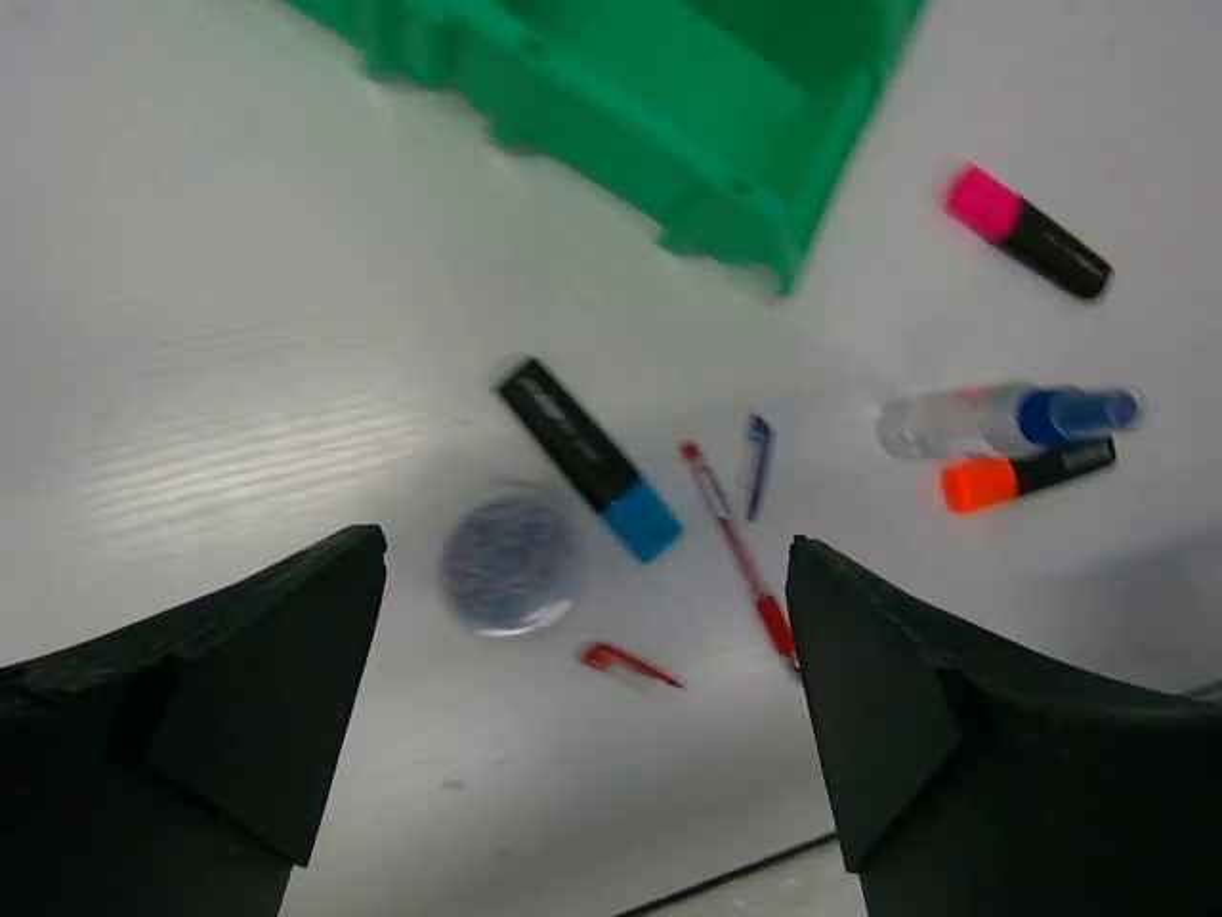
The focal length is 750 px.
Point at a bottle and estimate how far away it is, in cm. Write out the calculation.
Location: (1016, 419)
Edge pixels: (1010, 383), (1010, 457)
Size in pixels = 457 − 383 = 74 px
True size ≈ 3.1 cm
Depth = focal length × true size ÷ size in pixels = 750 × 3.1 ÷ 74 = 31.4 cm
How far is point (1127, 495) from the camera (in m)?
0.42
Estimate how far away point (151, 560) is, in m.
0.30
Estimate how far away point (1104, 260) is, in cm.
40.3
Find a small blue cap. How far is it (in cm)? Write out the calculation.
Location: (638, 516)
Edge pixels: (621, 496), (665, 549)
Size in pixels = √((665 − 621)² + (549 − 496)²) = 69 px
True size ≈ 3.2 cm
Depth = focal length × true size ÷ size in pixels = 750 × 3.2 ÷ 69 = 34.8 cm
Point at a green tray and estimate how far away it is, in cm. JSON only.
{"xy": [718, 113], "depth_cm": 36.0}
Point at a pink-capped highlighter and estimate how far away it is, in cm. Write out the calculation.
Location: (982, 201)
Edge pixels: (1014, 256), (1043, 214)
Size in pixels = √((1043 − 1014)² + (256 − 214)²) = 51 px
True size ≈ 2.5 cm
Depth = focal length × true size ÷ size in pixels = 750 × 2.5 ÷ 51 = 36.8 cm
